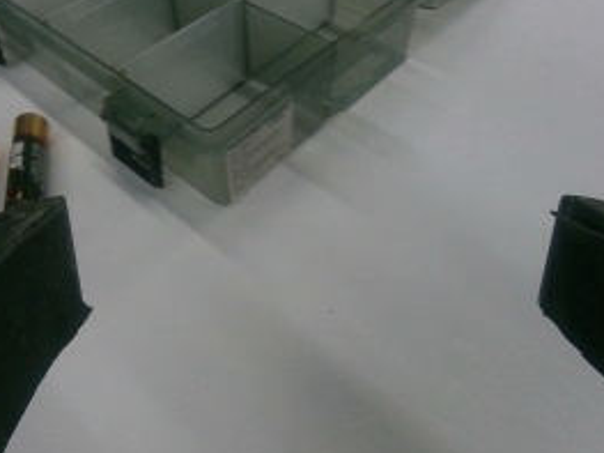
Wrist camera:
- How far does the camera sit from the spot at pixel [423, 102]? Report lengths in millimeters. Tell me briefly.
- The distance from the camera to the spot at pixel [423, 102] is 229mm.
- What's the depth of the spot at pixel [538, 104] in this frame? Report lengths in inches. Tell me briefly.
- The depth of the spot at pixel [538, 104] is 9in.
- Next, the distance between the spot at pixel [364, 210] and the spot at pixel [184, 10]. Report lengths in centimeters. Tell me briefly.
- The spot at pixel [364, 210] and the spot at pixel [184, 10] sit about 13cm from each other.
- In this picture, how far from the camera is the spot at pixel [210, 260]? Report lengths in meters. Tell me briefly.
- The estimated depth of the spot at pixel [210, 260] from the camera is 0.18m.
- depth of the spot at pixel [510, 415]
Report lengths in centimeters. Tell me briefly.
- Relative to the camera, the spot at pixel [510, 415] sits at a depth of 15cm.
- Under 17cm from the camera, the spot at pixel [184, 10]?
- No
